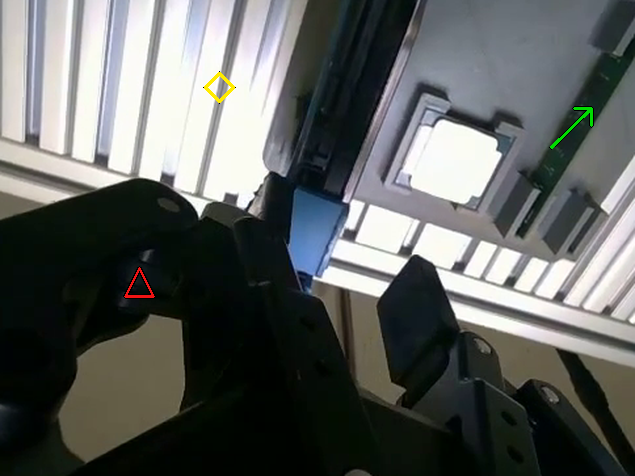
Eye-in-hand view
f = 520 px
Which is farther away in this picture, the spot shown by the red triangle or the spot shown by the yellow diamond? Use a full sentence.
Ranking the spot shown by the red triangle and the spot shown by the yellow diamond by depth, the farther comes out as the spot shown by the yellow diamond.
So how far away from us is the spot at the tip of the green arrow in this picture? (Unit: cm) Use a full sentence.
The spot at the tip of the green arrow appears at a camera distance of 27.4 centimeters.
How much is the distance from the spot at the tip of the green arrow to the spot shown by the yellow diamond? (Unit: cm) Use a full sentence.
The spot shown by the yellow diamond lies at a distance from the spot at the tip of the green arrow of about 20.2 centimeters.
